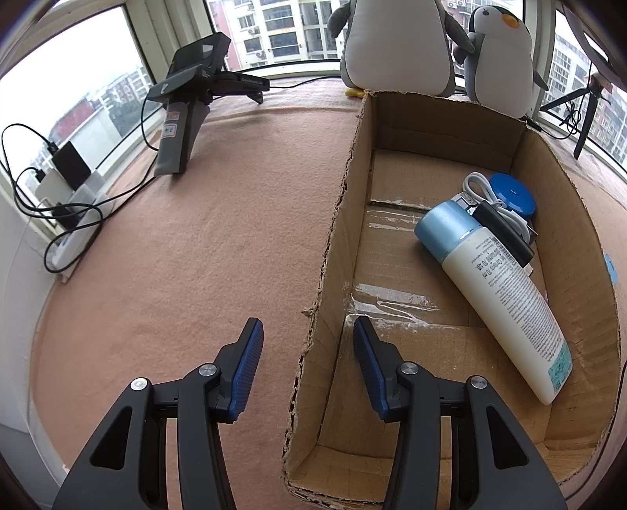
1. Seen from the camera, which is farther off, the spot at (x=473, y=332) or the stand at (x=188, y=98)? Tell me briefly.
Farther: the stand at (x=188, y=98)
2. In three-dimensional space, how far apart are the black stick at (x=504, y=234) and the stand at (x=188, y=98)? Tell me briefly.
Somewhere around 0.360 meters.
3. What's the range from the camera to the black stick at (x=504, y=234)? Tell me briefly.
Depth: 0.116 meters.
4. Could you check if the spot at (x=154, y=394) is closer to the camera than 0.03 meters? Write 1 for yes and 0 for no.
0
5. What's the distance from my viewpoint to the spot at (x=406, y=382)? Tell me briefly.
Approximately 0.069 meters.
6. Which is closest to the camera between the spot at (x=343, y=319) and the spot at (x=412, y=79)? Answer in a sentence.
The closer one is the spot at (x=343, y=319).
